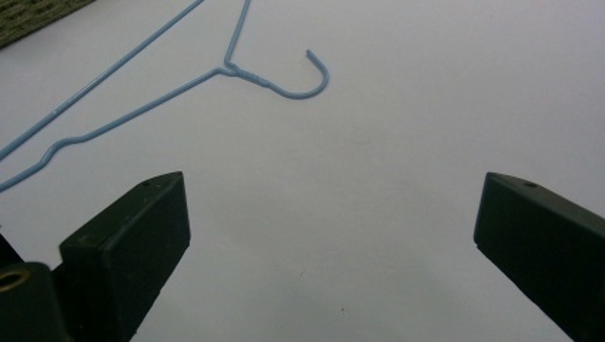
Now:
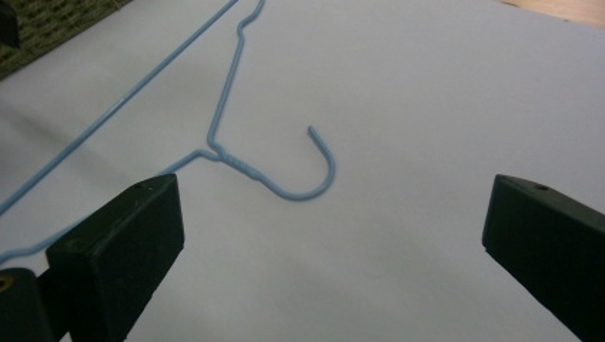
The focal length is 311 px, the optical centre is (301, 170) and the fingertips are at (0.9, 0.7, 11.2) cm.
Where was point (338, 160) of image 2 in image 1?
[332, 72]
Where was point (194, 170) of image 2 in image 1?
[213, 84]
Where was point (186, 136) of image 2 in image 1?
[206, 60]
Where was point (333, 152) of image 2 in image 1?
[328, 67]
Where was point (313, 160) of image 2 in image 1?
[311, 72]
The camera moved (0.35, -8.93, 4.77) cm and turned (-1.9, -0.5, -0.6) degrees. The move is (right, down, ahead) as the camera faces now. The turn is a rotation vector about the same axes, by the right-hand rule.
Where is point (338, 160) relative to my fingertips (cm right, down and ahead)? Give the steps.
In image 1: (332, 72)
Lens distortion: small
Corrected for the turn = (332, 72) rotated by (1.9, 0.5, 0.6) degrees = (336, 61)
Disparity in y = 61 - 160 = -99 px
Pixels from centre = 61 - 170 = -109 px
Depth = (focal length × move down - pixels from centre × move ahead) / disparity = (311 × (-8.93) - (-109) × 4.77) / (-99) = (-2777.23 - (-519.93)) / (-99) = -2257.3 / (-99) = 22.8 cm
Right of the camera = (x - centre x) × depth / focal length = (338 - 301) × 22.8 / 311 = 2.7 cm
Down from the camera = (y - centre y) × depth / focal length = (160 - 170) × 22.8 / 311 = -0.7 cm
Offset = (right, down, depth) - fingertips = (2.7, -0.7, 22.8) - (0.9, 0.7, 11.2) = (1.8, -1.4, 11.6) cm
Between the fingers? no
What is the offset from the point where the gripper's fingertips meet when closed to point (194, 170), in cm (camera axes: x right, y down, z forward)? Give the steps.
In image 1: (213, 84)
Lens distortion: small
Corrected for the turn = (213, 84) rotated by (1.9, 0.5, 0.6) degrees = (216, 72)
Disparity in y = 72 - 170 = -98 px
Pixels from centre = 72 - 170 = -98 px
Depth = (focal length × move down - pixels from centre × move ahead) / disparity = (311 × (-8.93) - (-98) × 4.77) / (-98) = (-2777.23 - (-467.46)) / (-98) = -2309.77 / (-98) = 23.6 cm
Right of the camera = (x - centre x) × depth / focal length = (194 - 301) × 23.6 / 311 = -8.1 cm
Down from the camera = (y - centre y) × depth / focal length = (170 - 170) × 23.6 / 311 = 0.0 cm
Offset = (right, down, depth) - fingertips = (-8.1, 0.0, 23.6) - (0.9, 0.7, 11.2) = (-9.0, -0.7, 12.4) cm
Between the fingers? no
